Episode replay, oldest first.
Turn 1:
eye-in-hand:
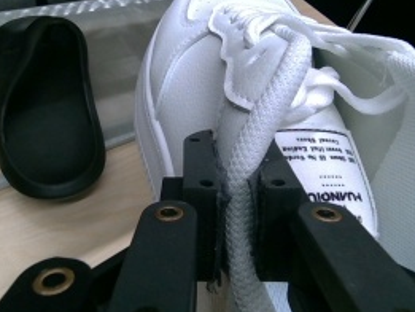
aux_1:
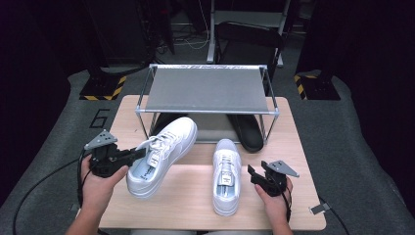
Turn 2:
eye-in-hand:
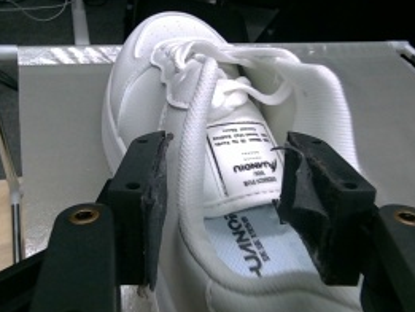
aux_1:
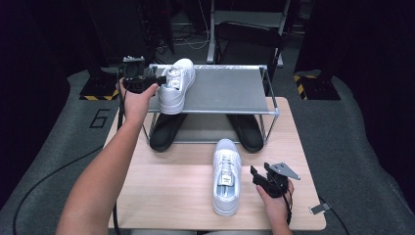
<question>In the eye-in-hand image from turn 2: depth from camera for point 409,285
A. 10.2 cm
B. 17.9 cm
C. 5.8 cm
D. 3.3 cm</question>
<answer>C</answer>
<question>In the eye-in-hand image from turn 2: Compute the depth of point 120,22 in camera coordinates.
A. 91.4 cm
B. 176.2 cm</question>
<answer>B</answer>
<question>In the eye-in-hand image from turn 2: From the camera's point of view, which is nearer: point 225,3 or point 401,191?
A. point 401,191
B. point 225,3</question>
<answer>A</answer>
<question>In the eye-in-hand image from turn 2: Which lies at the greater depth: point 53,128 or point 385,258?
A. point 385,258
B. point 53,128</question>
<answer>B</answer>
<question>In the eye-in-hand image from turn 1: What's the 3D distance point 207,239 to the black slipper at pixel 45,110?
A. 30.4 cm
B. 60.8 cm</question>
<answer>A</answer>
